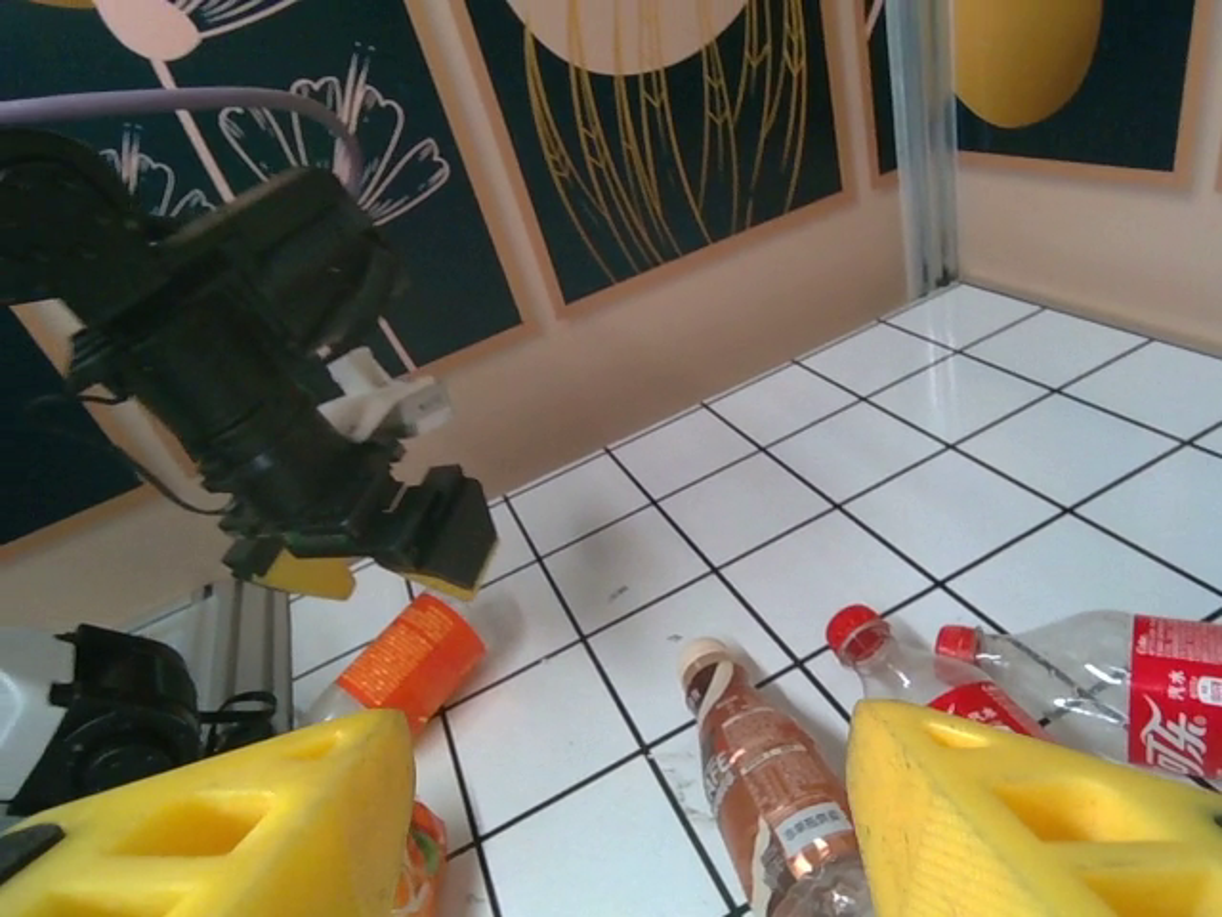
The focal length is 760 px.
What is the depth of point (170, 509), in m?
0.641
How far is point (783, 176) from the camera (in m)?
0.722
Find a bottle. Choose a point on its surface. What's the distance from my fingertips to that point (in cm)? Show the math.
Where the fingertips would meet: pixel (627, 745), depth ≈ 9.3 cm
Bottle: pixel (778, 803), depth ≈ 30.1 cm
Forward = object depth − fingertip depth = 30.1 − 9.3 = 20.8 cm
Right of the fingertips ≈ 6.5 cm
Down from the fingertips ≈ 10.1 cm
Straight-line distance = √(forward² + right² + down²) = √(20.8² + 6.5² + 10.1²) = 24.0 cm
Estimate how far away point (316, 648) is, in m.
0.566
